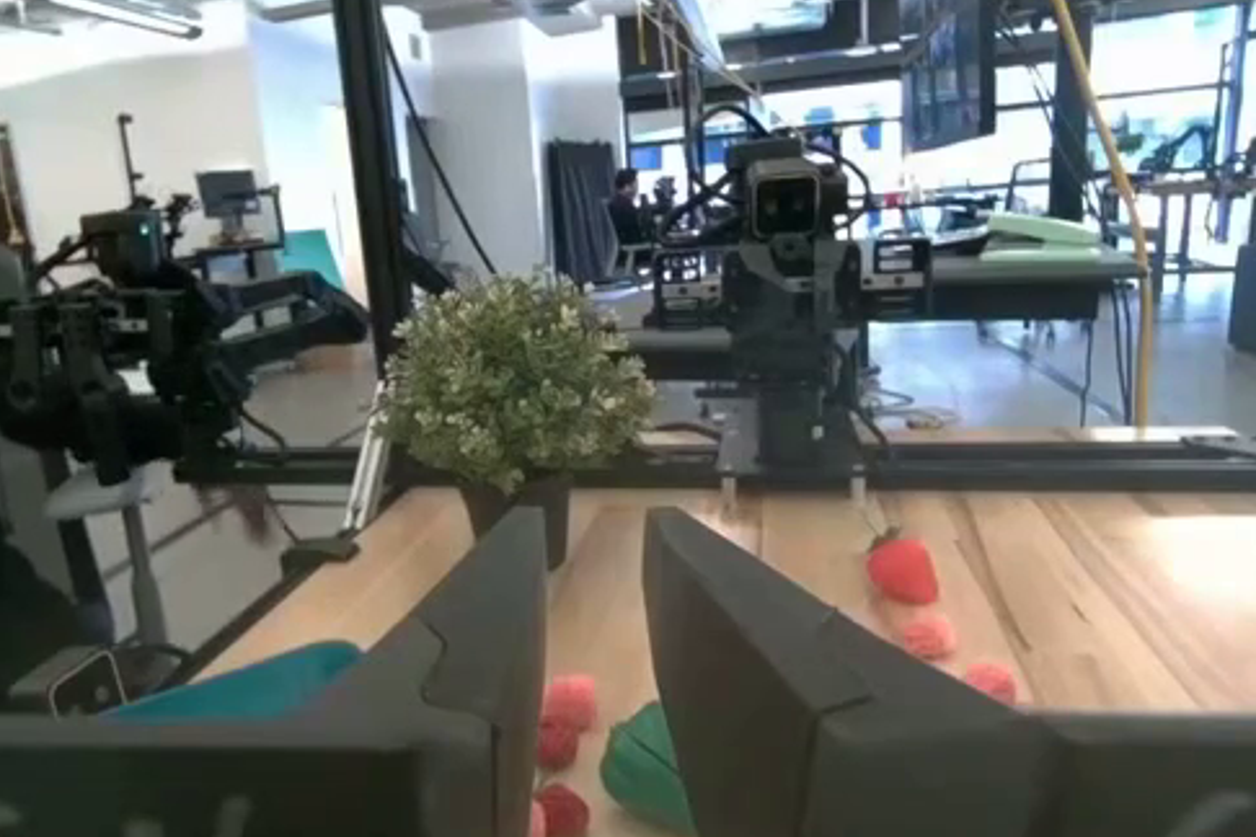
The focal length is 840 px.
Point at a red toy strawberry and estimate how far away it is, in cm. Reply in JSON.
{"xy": [898, 561], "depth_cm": 53.0}
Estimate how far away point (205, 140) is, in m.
4.839
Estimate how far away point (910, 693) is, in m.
0.061
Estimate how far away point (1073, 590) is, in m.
0.524
